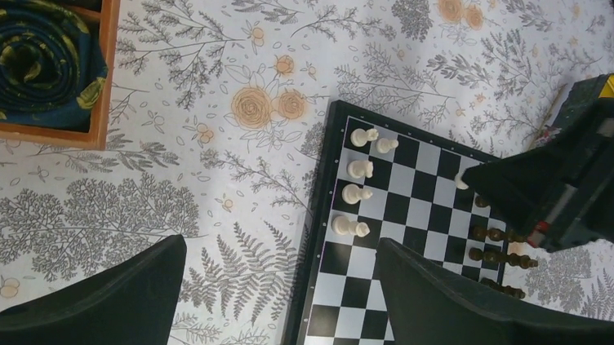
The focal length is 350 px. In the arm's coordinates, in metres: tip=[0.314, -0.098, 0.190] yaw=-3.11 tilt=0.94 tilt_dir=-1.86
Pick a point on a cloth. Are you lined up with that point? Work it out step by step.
Cloth: at (24, 69)
Spot straight below the gripper: (206, 219)
Gap right in the image: about -0.129 m
Gap up in the image: about 0.106 m
Image right, in the arm's axes = (cos(yaw), sin(yaw)) = (cos(-3.11), sin(-3.11)) = (-1.000, -0.032)
Image up, in the arm's axes = (-sin(yaw), cos(yaw)) = (0.032, -1.000)
Move = gap right * image right + gap up * image up = -0.129 * (-1.000, -0.032) + 0.106 * (0.032, -1.000) = (0.132, -0.102) m
New position = tip + move = (0.314, -0.098) + (0.132, -0.102) = (0.446, -0.200) m
Distance to move = sqrt(0.132^2 + (-0.102)^2) = 0.167 m
Lined up (within 0.02 m)? 0.167 >= 0.02, so no
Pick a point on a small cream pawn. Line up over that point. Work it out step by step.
Small cream pawn: at (361, 136)
Spot straight below the gripper: (206, 219)
Gap right in the image: about 0.148 m
Gap up in the image: about 0.081 m
Image right, in the arm's axes = (cos(yaw), sin(yaw)) = (cos(-3.11), sin(-3.11)) = (-1.000, -0.032)
Image up, in the arm's axes = (-sin(yaw), cos(yaw)) = (0.032, -1.000)
Move = gap right * image right + gap up * image up = 0.148 * (-1.000, -0.032) + 0.081 * (0.032, -1.000) = (-0.145, -0.086) m
New position = tip + move = (0.314, -0.098) + (-0.145, -0.086) = (0.169, -0.184) m
Distance to move = sqrt((-0.145)^2 + (-0.086)^2) = 0.169 m
Lined up before moving (within 0.02 m)? 0.169 >= 0.02, so no
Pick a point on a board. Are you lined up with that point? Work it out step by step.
Board: at (419, 212)
Spot straight below the gripper: (206, 219)
Gap right in the image: about 0.231 m
Gap up in the image: about 0.005 m
Image right, in the arm's axes = (cos(yaw), sin(yaw)) = (cos(-3.11), sin(-3.11)) = (-1.000, -0.032)
Image up, in the arm's axes = (-sin(yaw), cos(yaw)) = (0.032, -1.000)
Move = gap right * image right + gap up * image up = 0.231 * (-1.000, -0.032) + 0.005 * (0.032, -1.000) = (-0.231, -0.012) m
New position = tip + move = (0.314, -0.098) + (-0.231, -0.012) = (0.083, -0.110) m
Distance to move = sqrt((-0.231)^2 + (-0.012)^2) = 0.231 m
Lined up (within 0.02 m)? 0.231 >= 0.02, so no
